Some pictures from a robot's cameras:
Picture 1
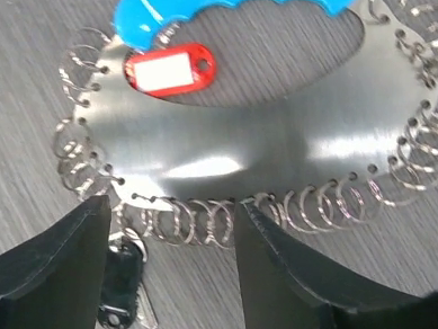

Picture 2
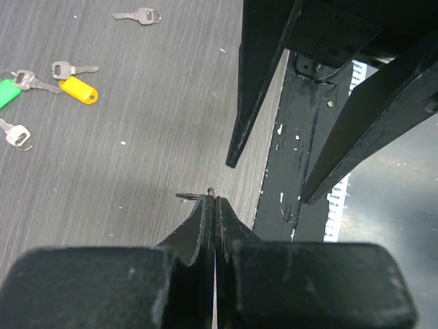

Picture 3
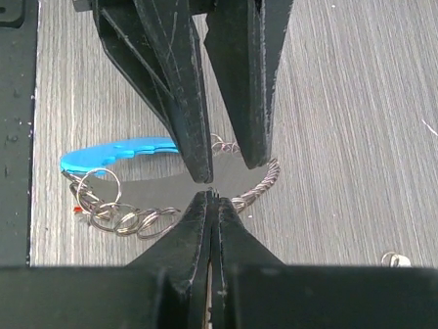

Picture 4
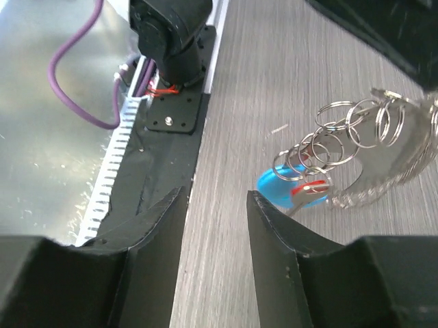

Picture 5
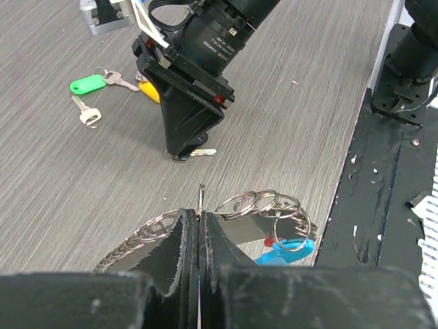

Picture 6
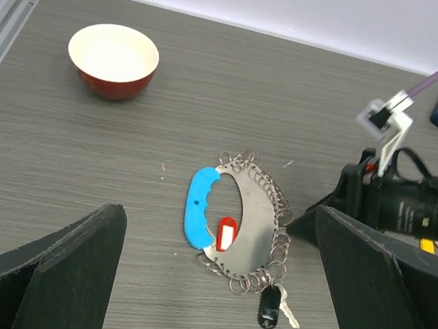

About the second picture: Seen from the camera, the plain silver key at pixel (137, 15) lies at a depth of 351 millimetres.
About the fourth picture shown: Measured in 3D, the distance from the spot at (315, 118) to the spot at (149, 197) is 231 millimetres.
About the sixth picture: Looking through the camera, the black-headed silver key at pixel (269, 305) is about 362 millimetres away.
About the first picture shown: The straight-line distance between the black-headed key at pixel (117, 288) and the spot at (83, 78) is 108 millimetres.
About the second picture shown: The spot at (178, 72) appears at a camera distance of 358 millimetres.
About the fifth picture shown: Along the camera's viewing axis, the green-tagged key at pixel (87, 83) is 424 millimetres out.
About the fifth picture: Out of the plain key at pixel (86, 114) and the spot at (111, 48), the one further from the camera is the spot at (111, 48).
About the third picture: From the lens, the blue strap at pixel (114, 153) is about 300 millimetres away.
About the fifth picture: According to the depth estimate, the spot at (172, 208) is 357 millimetres from the camera.
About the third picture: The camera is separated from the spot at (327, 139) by 356 millimetres.
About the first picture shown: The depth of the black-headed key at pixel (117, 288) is 218 millimetres.
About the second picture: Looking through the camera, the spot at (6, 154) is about 310 millimetres away.
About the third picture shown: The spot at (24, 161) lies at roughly 293 millimetres from the camera.
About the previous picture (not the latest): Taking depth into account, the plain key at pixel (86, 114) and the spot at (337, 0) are 463 millimetres apart.
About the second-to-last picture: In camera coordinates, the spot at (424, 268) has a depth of 353 millimetres.
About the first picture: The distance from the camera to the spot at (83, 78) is 221 millimetres.
